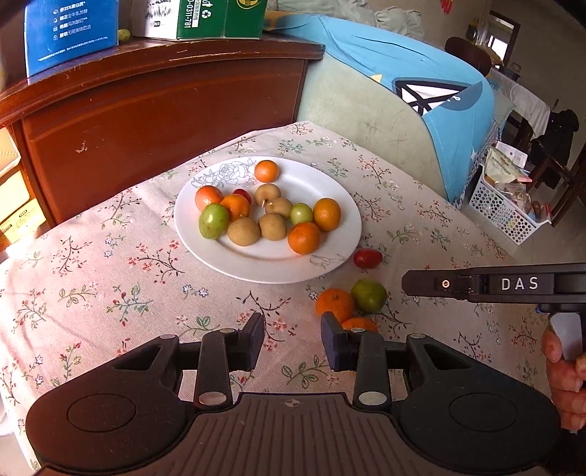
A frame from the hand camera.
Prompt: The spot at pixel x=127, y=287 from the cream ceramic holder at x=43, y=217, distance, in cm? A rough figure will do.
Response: This image doesn't seem to have a cream ceramic holder in it.

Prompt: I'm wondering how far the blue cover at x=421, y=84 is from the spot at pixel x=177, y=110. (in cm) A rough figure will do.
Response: 34cm

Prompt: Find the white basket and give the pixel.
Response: x=502, y=209

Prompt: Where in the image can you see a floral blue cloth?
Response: I can't spot any floral blue cloth.

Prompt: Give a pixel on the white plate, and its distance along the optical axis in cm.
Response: x=330, y=256, 26cm

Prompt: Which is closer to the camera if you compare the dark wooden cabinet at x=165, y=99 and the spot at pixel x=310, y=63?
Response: the dark wooden cabinet at x=165, y=99

